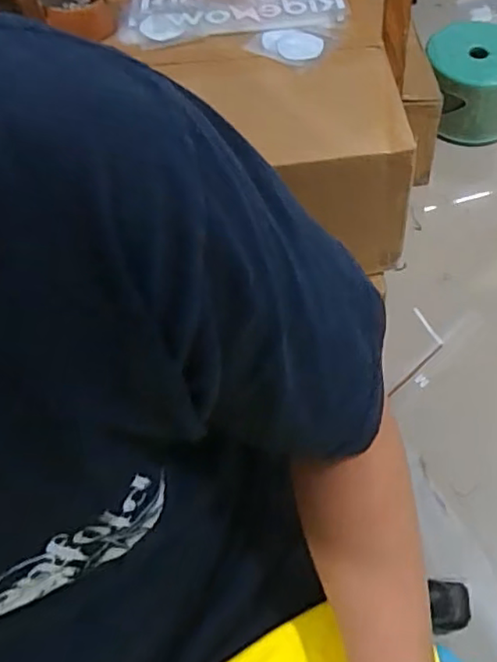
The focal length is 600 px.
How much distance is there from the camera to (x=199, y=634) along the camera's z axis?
17.92 inches

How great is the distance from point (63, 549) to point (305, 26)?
0.68 metres

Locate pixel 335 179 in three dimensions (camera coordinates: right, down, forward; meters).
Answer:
(0.105, -0.184, 0.696)

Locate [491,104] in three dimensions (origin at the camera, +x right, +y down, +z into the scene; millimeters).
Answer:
(538, -502, 1198)

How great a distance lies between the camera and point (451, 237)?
1.24 meters

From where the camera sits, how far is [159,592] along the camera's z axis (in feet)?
1.52

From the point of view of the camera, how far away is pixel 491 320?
115.7 centimetres

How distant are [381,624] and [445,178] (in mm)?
1138

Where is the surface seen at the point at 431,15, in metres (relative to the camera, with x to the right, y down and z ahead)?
(0.521, -0.911, 1.537)

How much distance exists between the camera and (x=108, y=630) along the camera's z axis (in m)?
0.46

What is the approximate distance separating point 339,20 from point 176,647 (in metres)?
0.69

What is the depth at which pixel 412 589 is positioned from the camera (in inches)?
15.51

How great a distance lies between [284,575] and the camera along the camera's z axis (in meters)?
0.45

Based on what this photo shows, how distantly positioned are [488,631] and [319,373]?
769 millimetres

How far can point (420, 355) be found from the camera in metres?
1.09

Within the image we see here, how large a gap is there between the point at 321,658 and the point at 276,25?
2.228ft

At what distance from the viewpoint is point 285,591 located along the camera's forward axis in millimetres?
453
